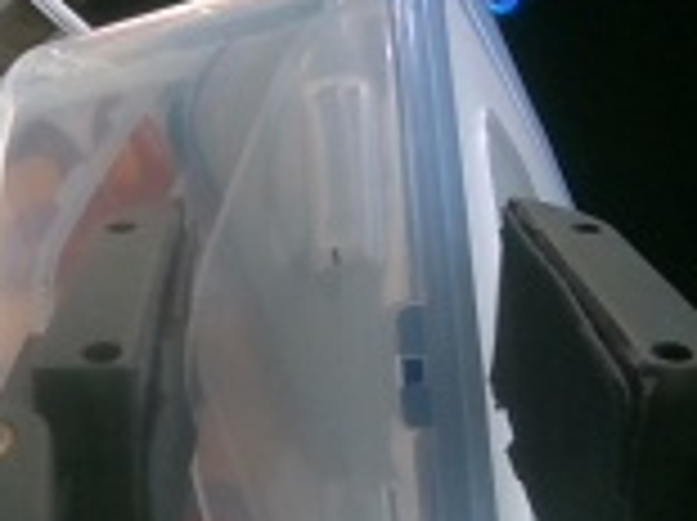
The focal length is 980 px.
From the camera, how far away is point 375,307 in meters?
0.097

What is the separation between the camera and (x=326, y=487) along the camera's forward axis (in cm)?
9.9

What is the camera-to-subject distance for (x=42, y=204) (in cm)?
14.0

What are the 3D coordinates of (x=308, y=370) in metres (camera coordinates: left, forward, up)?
(0.004, 0.102, -0.011)

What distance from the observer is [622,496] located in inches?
3.00

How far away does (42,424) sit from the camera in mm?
71

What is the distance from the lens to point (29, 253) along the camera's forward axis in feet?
0.459

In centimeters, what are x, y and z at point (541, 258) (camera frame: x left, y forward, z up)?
(-1.8, 9.5, 0.0)

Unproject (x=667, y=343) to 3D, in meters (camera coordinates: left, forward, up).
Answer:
(-0.024, 0.077, -0.006)

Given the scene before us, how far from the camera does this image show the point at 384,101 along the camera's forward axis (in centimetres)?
10.3

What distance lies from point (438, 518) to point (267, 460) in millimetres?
21

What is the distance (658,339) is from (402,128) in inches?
1.39

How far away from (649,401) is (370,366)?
30 mm

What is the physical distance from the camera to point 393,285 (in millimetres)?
97

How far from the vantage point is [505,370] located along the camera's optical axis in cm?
10.0
